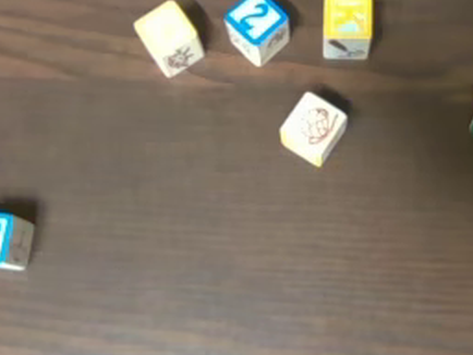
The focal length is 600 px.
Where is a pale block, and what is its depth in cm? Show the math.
Location: (313, 128)
Opposite edges: (296, 154), (330, 103)
Span in the image = √((330 − 296)² + (154 − 103)²) = 61 px
True span ≈ 3.7 cm
Depth = focal length × true span ÷ span in the image = 600 × 3.7 ÷ 61 = 36.4 cm
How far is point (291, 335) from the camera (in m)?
0.373
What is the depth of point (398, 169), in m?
0.391
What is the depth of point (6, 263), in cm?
35.2
